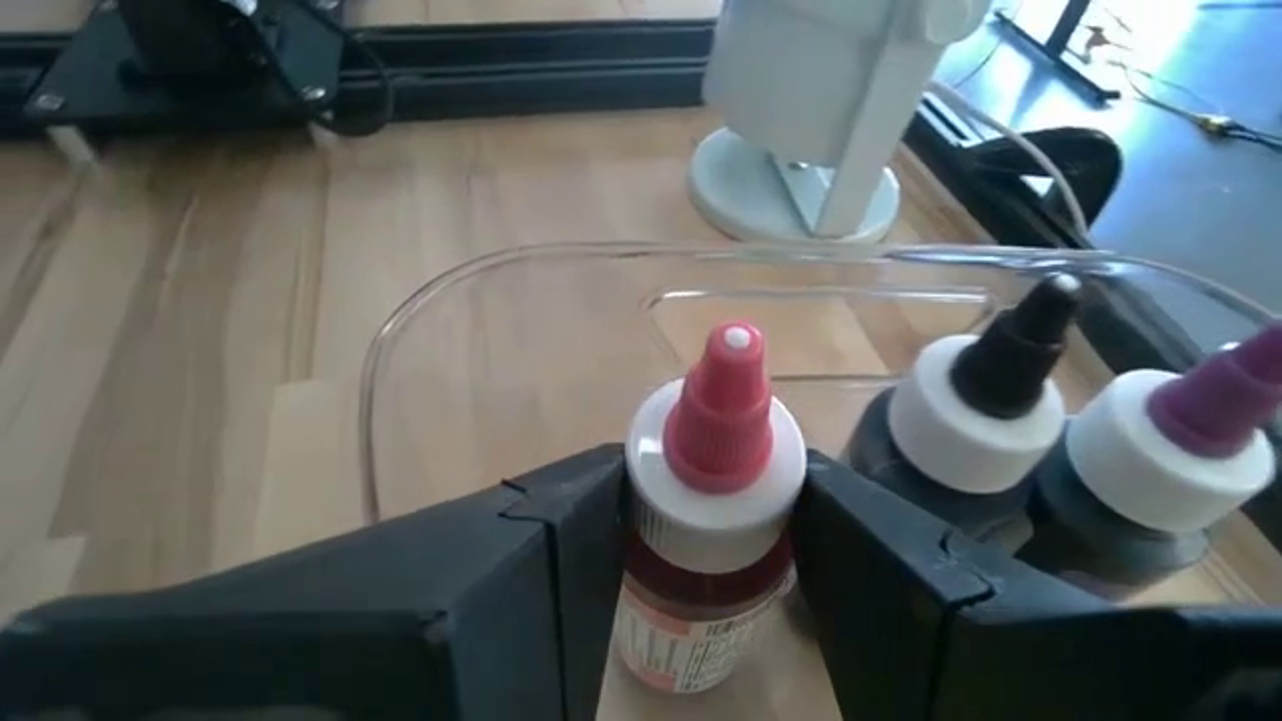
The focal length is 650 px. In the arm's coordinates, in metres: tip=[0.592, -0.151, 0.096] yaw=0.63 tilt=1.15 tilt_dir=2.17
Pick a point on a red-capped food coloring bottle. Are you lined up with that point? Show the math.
Red-capped food coloring bottle: at (702, 509)
Going straight down, the gripper lands at: (715, 473)
Error right in the image ≈ -0.004 m
Error up in the image ≈ -0.014 m
Image right, in the arm's axes = (cos(yaw), sin(yaw)) = (cos(0.63), sin(0.63)) = (0.808, 0.589)
Image up, in the arm's axes = (-sin(yaw), cos(yaw)) = (-0.589, 0.808)
Move = error right · image right + error up · image up = -0.004 · (0.808, 0.589) + (-0.014) · (-0.589, 0.808) = (0.005, -0.014) m
Goal = tip + move = (0.592, -0.151) + (0.005, -0.014) = (0.597, -0.165) m
Distance to move = √(0.005² + (-0.014)²) = 0.015 m
Lined up (within 0.02 m)? 0.015 < 0.02, so yes
